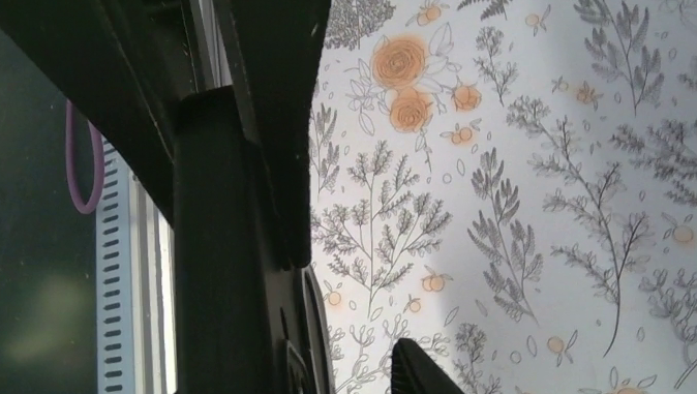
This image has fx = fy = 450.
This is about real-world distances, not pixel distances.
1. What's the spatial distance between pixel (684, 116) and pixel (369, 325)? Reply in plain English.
Around 0.220m.
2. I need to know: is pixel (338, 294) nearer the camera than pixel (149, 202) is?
Yes
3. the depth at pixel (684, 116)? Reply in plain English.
I'd estimate 0.265m.
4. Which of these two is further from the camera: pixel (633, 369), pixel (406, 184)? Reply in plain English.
Pixel (406, 184) lies farther out.
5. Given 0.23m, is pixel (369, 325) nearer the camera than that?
No
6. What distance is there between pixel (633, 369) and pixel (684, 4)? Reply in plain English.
About 0.214m.
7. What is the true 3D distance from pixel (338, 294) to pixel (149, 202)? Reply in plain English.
Somewhere around 0.188m.
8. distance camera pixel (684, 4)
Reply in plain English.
Around 0.280m.
